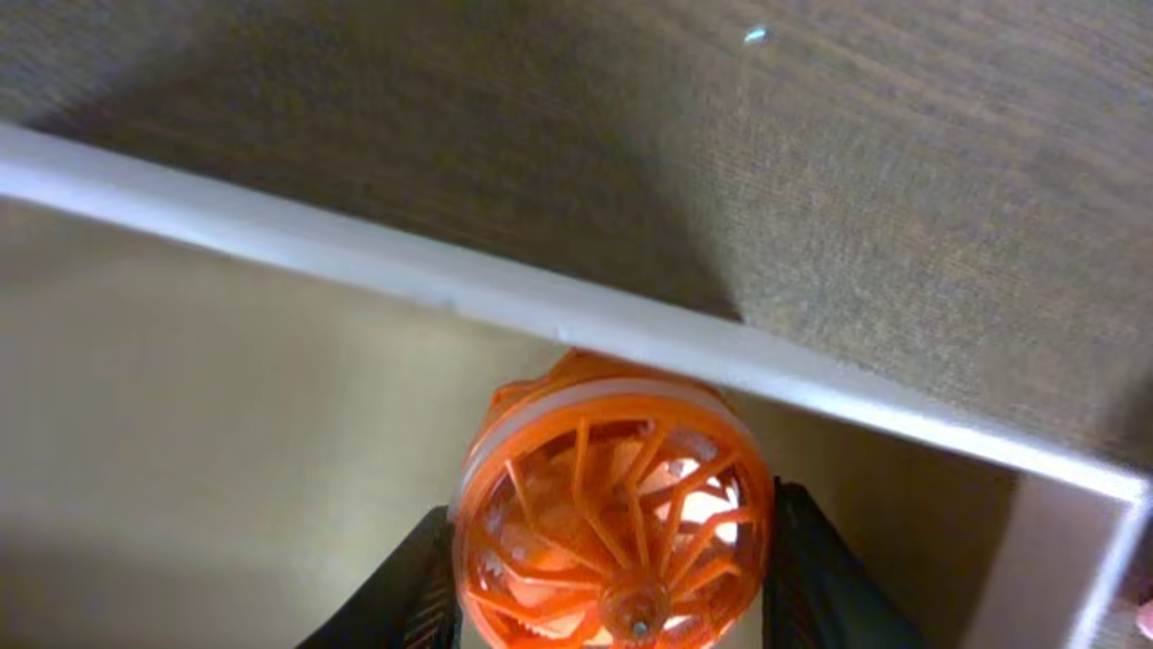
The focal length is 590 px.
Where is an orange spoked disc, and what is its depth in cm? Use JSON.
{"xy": [615, 503], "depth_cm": 8.3}
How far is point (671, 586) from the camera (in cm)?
8.2
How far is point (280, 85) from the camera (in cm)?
14.0
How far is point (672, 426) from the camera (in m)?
0.086
